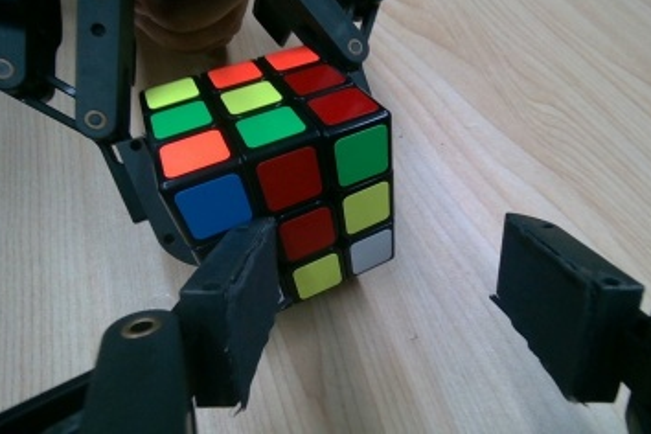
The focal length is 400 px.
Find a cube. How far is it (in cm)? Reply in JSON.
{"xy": [267, 138], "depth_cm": 8.2}
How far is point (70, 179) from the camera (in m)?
0.167
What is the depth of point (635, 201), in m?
0.183
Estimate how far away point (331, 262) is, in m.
0.123
